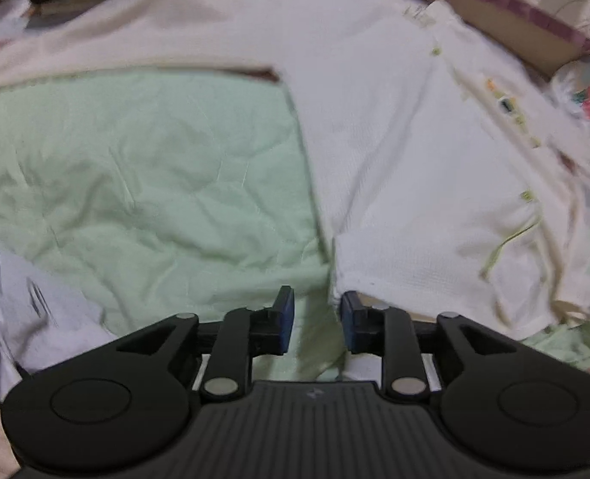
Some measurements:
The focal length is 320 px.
**camera to pixel <148, 342> distance pls
In centimetres, please. Digits only.**
8.1

**Please tell me the depth of pixel <194, 8> as seen from the camera. In centimetres, please. Digits only.**
34.6

**Looking at this photo, what's the depth of pixel <249, 159> (centimetres)? Digits only.**
28.7

**What's the depth to pixel <103, 255> (centimetres)? Digits only.**
23.6

**Which is the more distant of pixel <175, 281> and pixel <549, 95>?**
pixel <549, 95>

**At what distance from the camera does pixel <237, 161> appear (centimetres)? Digits only.**
28.5

